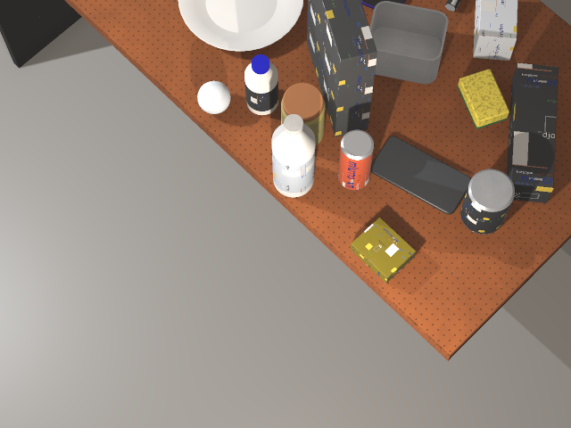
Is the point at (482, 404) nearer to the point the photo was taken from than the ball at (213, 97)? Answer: no
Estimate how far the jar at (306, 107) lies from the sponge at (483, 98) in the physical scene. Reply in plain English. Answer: The actual distance between the sponge at (483, 98) and the jar at (306, 107) is close to 1.1 feet.
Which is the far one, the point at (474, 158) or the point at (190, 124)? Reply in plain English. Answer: Of the pair the point at (474, 158) and the point at (190, 124), the one farther out is the point at (190, 124).
